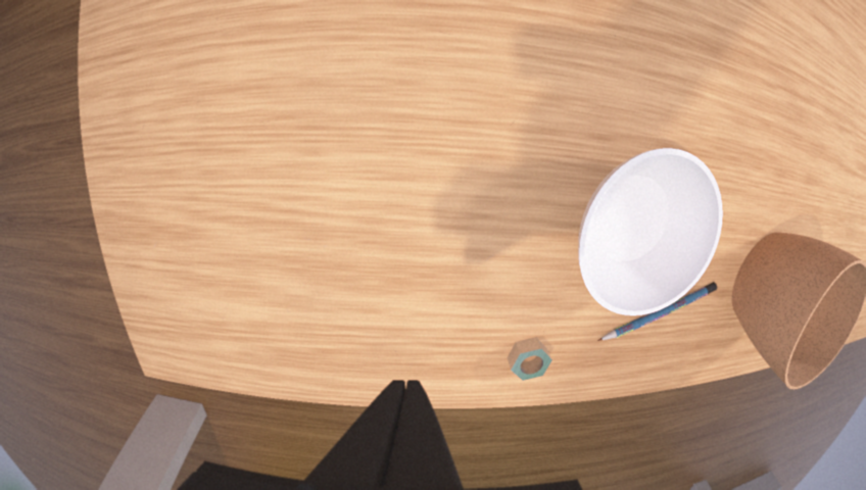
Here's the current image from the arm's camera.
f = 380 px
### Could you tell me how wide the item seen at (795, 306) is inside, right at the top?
About 13.3 cm

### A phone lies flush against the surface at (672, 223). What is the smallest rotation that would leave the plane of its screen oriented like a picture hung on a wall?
About 43°

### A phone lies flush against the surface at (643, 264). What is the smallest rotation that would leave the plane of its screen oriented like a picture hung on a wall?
About 41°

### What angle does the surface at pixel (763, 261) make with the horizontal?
About 76°

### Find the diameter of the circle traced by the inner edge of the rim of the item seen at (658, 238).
About 11.9 cm

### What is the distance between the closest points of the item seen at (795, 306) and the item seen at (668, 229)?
About 8.8 cm

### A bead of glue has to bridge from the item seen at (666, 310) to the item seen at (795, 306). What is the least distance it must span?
About 3.0 cm

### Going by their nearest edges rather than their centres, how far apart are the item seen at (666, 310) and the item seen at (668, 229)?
About 4.7 cm

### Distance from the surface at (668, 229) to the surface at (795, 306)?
About 13.9 cm

